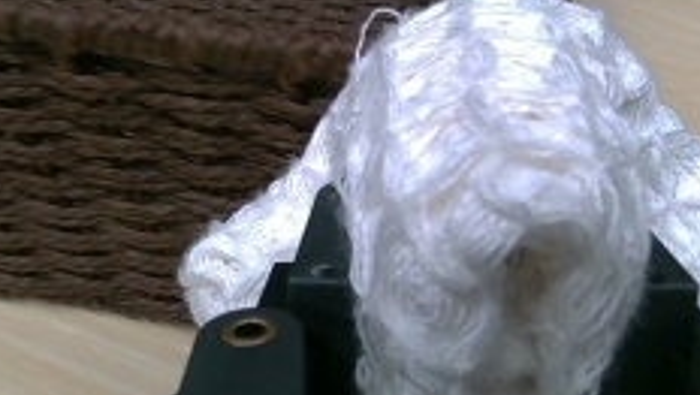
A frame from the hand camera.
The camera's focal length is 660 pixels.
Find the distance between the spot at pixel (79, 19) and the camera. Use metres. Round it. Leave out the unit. 0.14
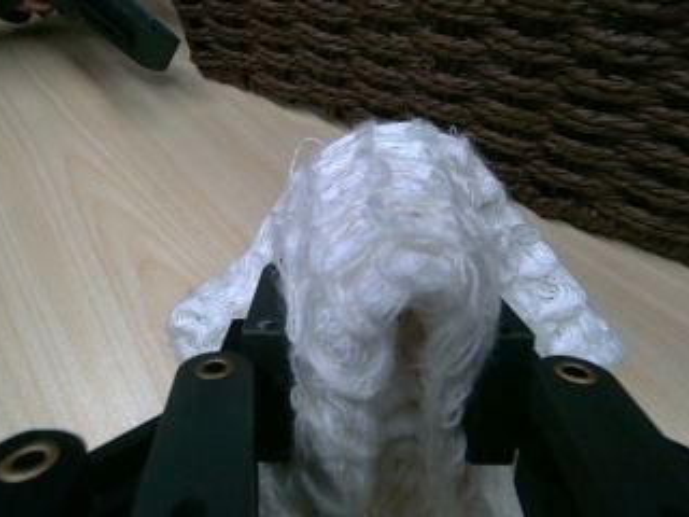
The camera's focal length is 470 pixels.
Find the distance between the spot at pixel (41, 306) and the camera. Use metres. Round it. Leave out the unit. 0.17
